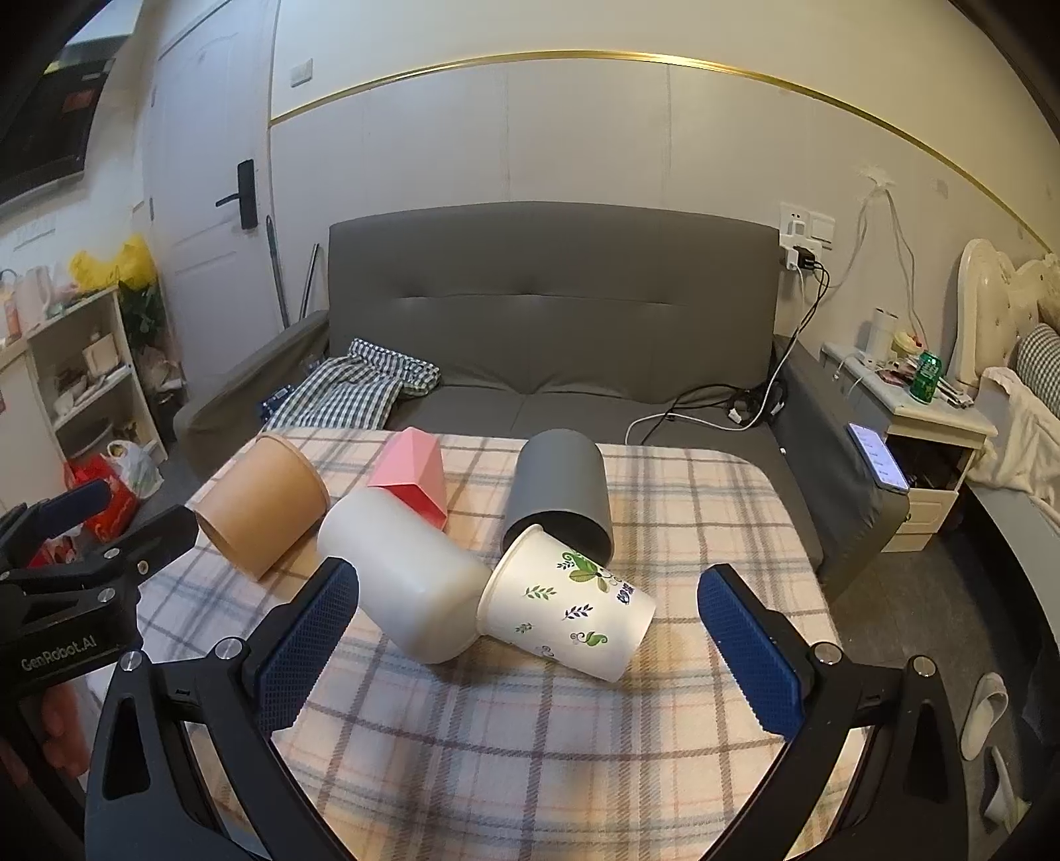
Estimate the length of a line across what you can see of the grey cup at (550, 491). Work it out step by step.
Actual span ≈ 6.5 cm
Endpoints: (511, 486), (609, 500)
Span in pixels = √((609 − 511)² + (500 − 486)²) = 99 px
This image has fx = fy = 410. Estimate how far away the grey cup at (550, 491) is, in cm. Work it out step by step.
Distance = focal length × actual span / span in pixels = 410 × 6.5 / 99 = 26.9 cm
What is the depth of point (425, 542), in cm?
21.1
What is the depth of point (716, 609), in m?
0.093
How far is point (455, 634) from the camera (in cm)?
19.3
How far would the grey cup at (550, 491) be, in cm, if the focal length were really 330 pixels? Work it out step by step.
Distance = focal length × actual span / span in pixels = 330 × 6.5 / 99 = 21.7 cm
